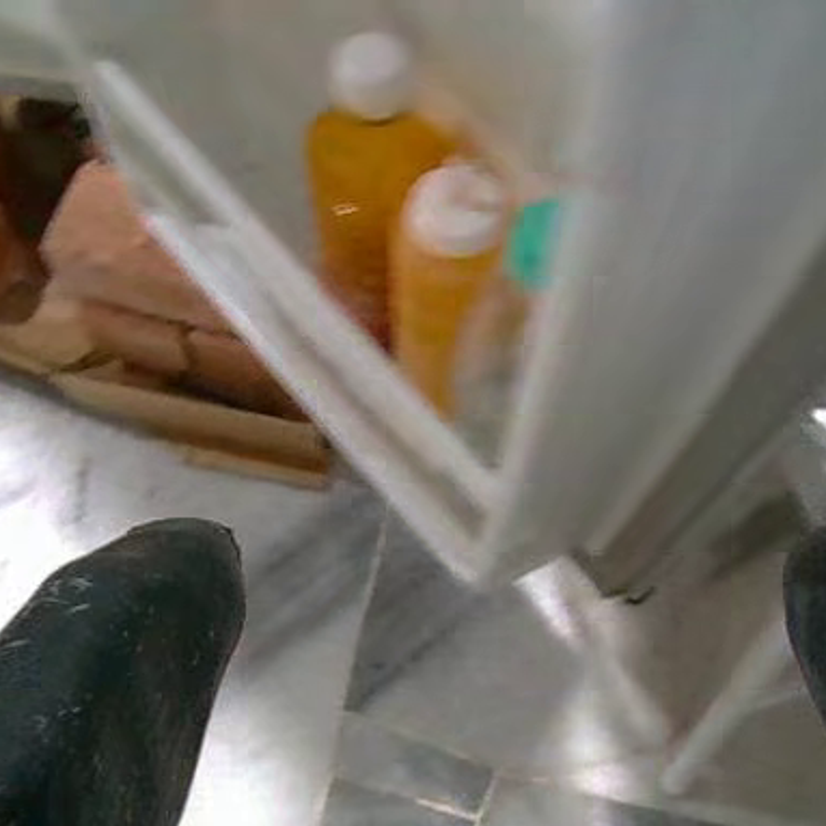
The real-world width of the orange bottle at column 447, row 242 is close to 3.8 centimetres.
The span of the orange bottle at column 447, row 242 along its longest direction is 10.3 centimetres.
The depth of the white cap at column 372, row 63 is 34.0 centimetres.
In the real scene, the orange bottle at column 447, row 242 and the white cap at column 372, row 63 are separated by 7.3 centimetres, point to point.
